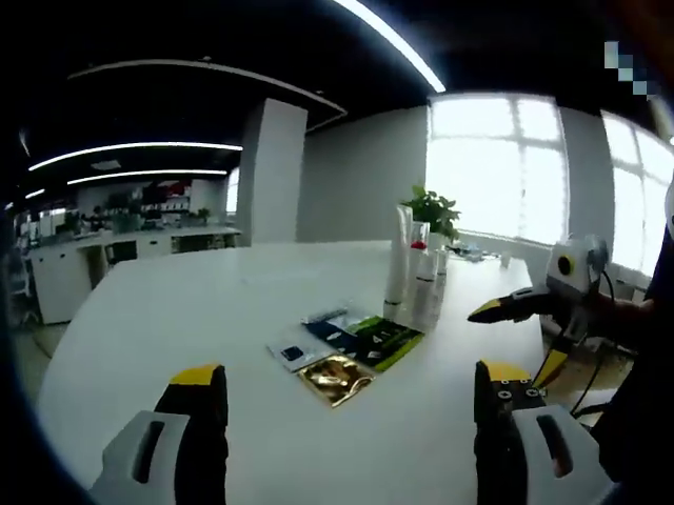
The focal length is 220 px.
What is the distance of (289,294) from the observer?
444mm

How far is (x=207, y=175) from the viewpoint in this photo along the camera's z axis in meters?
4.180

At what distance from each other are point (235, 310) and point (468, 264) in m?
1.012

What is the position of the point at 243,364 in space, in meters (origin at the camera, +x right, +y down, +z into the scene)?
(-0.115, 0.110, 0.210)

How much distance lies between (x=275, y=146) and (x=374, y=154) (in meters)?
1.324

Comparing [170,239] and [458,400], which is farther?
[170,239]

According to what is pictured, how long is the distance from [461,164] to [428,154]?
429mm

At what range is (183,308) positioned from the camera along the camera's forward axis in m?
0.309

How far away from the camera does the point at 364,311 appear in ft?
1.256

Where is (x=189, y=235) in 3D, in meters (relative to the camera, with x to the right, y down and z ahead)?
(-1.627, -0.310, 1.860)

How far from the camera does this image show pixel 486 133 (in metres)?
1.824

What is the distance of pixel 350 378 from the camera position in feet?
0.694

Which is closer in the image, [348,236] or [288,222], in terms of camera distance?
[288,222]

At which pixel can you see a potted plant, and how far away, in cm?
(431, 208), 101.5 cm

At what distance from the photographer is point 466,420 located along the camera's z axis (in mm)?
145

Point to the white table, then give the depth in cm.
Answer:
(158, 316), 26.1 cm

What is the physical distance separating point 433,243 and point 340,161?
2.636 metres

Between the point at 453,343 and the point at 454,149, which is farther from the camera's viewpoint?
the point at 454,149

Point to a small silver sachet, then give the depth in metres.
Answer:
[292, 354], 0.245 metres

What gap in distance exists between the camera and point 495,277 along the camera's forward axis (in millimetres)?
751
